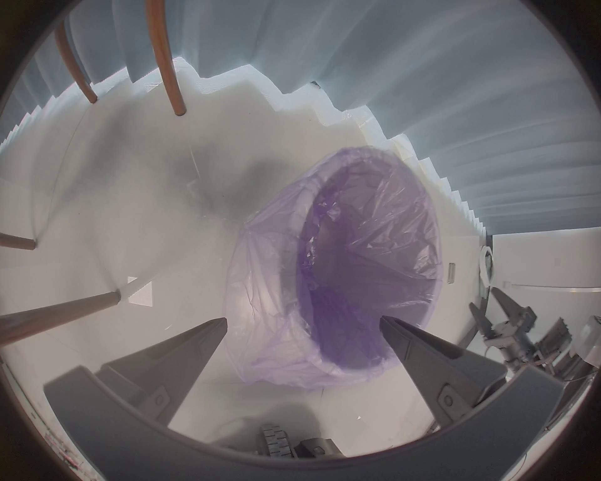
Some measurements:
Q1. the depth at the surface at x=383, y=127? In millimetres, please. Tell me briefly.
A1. The surface at x=383, y=127 has a depth from the camera of 438 mm.

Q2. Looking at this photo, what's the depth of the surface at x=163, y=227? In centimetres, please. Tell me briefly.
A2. From the viewpoint of this photo, the surface at x=163, y=227 is 25.3 cm away.

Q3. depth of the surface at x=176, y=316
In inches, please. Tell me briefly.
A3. The camera sees the surface at x=176, y=316 at a depth of 10.0 in.

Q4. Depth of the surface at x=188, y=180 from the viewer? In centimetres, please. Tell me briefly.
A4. Relative to the camera, the surface at x=188, y=180 sits at a depth of 27.2 cm.

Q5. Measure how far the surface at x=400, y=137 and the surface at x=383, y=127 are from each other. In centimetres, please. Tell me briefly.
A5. The distance from the surface at x=400, y=137 to the surface at x=383, y=127 is 15.7 cm.

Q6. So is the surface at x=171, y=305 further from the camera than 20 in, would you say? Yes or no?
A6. No.

